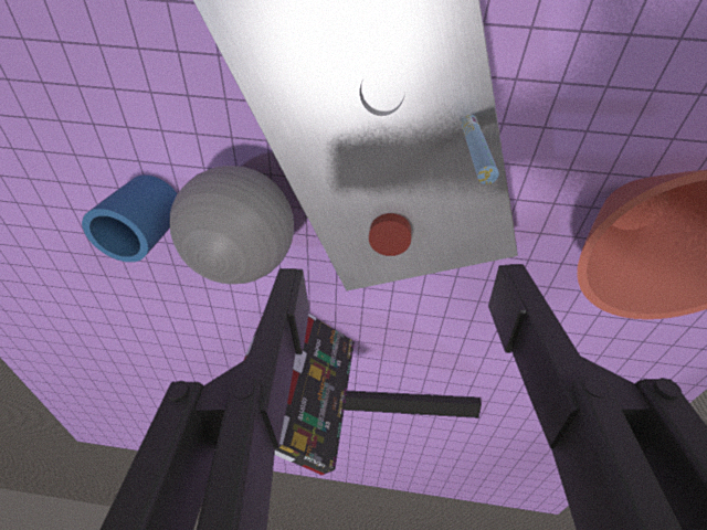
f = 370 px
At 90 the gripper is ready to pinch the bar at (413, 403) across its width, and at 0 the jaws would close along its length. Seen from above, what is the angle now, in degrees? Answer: 4
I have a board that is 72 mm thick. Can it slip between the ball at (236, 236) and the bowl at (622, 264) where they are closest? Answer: Yes.
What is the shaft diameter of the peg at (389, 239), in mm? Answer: 23
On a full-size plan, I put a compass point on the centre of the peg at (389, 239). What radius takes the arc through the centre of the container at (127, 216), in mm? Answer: 159
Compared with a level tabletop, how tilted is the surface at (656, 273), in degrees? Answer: 60
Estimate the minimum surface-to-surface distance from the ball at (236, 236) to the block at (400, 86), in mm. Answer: 8
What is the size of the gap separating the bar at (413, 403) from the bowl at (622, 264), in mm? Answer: 172
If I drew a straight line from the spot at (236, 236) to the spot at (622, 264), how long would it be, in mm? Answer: 214
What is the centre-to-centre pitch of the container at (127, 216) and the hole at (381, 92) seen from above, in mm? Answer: 171
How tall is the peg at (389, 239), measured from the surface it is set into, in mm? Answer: 8
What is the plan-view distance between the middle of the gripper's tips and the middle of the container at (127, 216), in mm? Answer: 168
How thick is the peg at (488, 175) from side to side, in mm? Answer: 7
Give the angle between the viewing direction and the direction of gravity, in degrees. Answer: 40
